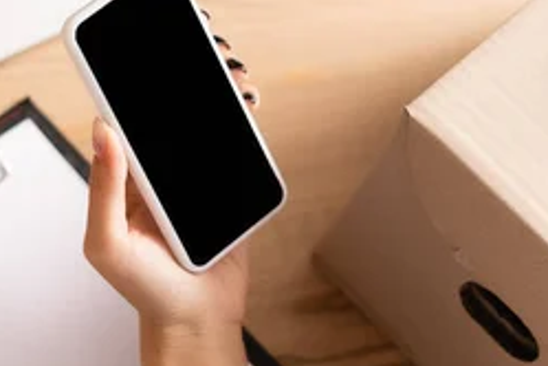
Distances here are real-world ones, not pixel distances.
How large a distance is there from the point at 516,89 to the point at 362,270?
0.59ft

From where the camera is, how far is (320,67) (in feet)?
2.61

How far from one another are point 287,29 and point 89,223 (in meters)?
0.23

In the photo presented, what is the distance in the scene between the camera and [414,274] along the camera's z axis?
2.23 ft

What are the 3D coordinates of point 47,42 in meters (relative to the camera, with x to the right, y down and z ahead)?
(-0.14, -0.09, 0.76)

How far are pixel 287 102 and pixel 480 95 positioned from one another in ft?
0.75

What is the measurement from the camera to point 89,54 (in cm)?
60

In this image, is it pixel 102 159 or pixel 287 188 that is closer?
pixel 102 159

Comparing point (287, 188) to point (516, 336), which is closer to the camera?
point (516, 336)

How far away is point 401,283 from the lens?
2.29 feet

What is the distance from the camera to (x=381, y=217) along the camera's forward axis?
0.66m

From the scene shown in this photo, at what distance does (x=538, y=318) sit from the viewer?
60 centimetres

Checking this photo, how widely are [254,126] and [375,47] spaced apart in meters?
0.18

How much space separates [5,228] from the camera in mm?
725

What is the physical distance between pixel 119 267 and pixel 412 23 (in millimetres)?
296

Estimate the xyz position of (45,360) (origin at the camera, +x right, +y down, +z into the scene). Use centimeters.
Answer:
(-13, 10, 71)

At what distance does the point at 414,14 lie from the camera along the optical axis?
2.70 feet

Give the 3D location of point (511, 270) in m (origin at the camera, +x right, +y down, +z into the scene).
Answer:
(0.12, 0.04, 0.59)

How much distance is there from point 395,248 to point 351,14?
20 cm

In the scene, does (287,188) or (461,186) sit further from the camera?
(287,188)

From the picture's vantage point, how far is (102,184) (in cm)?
61
